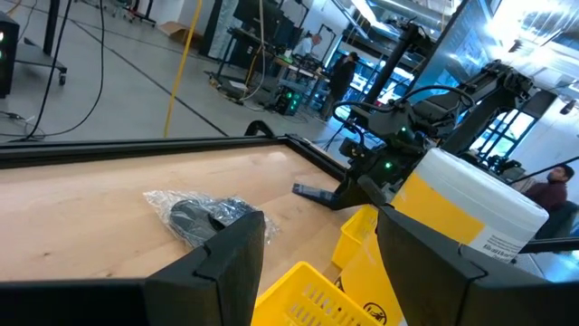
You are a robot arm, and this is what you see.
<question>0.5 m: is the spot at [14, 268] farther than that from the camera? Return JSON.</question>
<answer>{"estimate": false}</answer>
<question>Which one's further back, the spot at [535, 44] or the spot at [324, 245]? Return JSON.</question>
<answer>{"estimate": "spot at [535, 44]"}</answer>
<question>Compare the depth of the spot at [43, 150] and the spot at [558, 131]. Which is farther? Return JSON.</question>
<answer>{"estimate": "spot at [558, 131]"}</answer>
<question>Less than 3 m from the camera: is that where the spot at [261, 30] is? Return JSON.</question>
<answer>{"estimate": false}</answer>
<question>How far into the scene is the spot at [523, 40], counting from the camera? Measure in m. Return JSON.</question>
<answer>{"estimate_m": 3.80}</answer>
